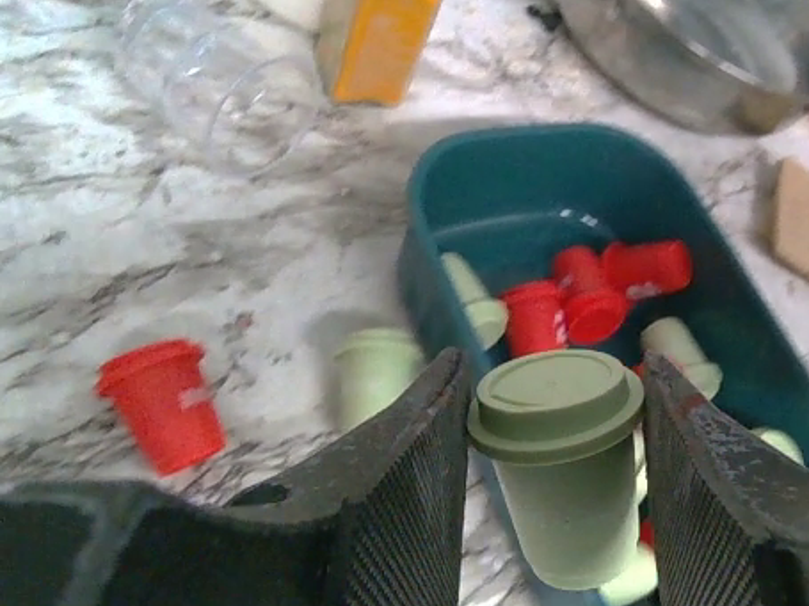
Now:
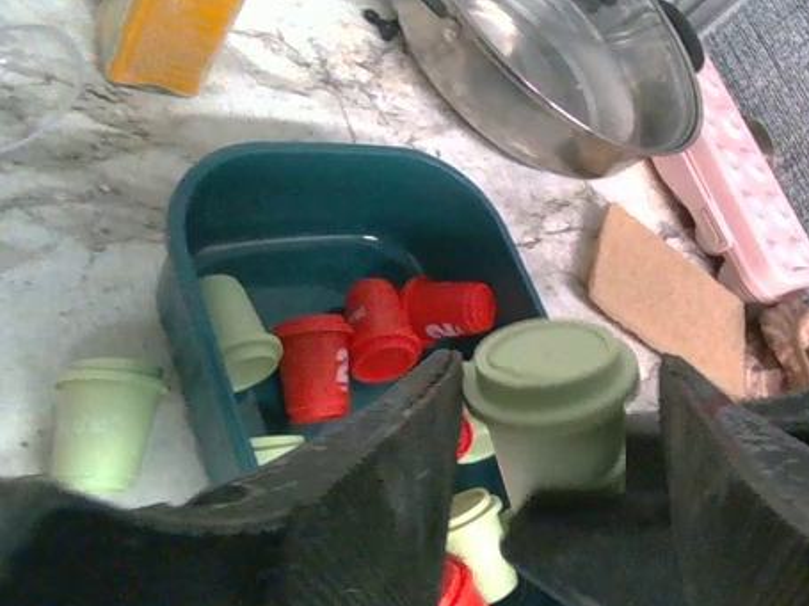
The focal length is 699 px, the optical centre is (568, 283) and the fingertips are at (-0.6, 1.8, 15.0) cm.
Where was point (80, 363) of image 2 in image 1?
[352, 335]
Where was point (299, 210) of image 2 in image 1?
[505, 192]
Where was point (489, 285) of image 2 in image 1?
[684, 245]
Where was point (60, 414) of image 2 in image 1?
[343, 379]
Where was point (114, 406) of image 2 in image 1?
[382, 369]
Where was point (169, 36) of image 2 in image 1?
[380, 52]
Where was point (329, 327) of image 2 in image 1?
[545, 293]
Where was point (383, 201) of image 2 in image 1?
[574, 177]
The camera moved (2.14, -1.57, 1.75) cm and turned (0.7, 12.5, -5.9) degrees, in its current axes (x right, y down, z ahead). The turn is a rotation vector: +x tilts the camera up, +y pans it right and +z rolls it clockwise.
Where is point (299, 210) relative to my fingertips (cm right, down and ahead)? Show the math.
Match in image 1: (505, 192)
Lens distortion: small
With the camera's turn undone = (505, 192) rotated by (-0.7, -12.5, 5.9) degrees = (356, 183)
Parallax in x = 356 - 299 = 57 px
Pixels from centre = 356 - 568 = -212 px
Depth = (focal length * move right - pixels from centre * move ahead) / parallax = (699 * 2.14 - (-212) * 1.75) / 57 = (1495.86 - (-371)) / 57 = 1866.86 / 57 = 32.8 cm
Right of the camera = (x - centre x) * depth / focal length = (299 - 568) * 32.8 / 699 = -12.6 cm
Down from the camera = (y - centre y) * depth / focal length = (210 - 283) * 32.8 / 699 = -3.4 cm
From the fingertips = (right, down, depth) - fingertips = (-12.6, -3.4, 32.8) - (-0.6, 1.8, 15.0) = (-12.0, -5.2, 17.8) cm
Between the fingers? no
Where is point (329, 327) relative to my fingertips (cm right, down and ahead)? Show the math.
Match in image 1: (545, 293)
Lens distortion: small
With the camera's turn undone = (545, 293) rotated by (-0.7, -12.5, 5.9) degrees = (388, 291)
Parallax in x = 388 - 329 = 59 px
Pixels from centre = 388 - 568 = -180 px
Depth = (focal length * move right - pixels from centre * move ahead) / parallax = (699 * 2.14 - (-180) * 1.75) / 59 = (1495.86 - (-315)) / 59 = 1810.86 / 59 = 30.7 cm
Right of the camera = (x - centre x) * depth / focal length = (329 - 568) * 30.7 / 699 = -10.5 cm
Down from the camera = (y - centre y) * depth / focal length = (327 - 283) * 30.7 / 699 = 1.9 cm
From the fingertips = (right, down, depth) - fingertips = (-10.5, 1.9, 30.7) - (-0.6, 1.8, 15.0) = (-9.9, 0.1, 15.7) cm
Between the fingers? no
